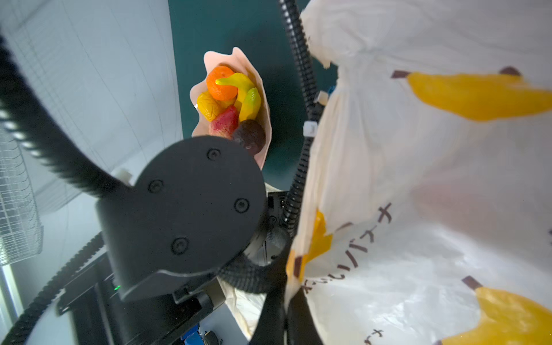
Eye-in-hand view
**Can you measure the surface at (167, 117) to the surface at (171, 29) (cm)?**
24.8

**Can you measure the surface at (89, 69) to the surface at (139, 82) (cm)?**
10.7

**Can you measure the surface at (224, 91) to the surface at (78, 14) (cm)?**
43.3

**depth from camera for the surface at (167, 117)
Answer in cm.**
64.9

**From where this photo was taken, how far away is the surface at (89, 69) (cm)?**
49.3

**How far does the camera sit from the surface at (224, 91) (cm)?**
36.5

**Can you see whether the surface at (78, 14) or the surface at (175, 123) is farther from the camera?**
surface at (175, 123)

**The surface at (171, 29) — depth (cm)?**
58.8

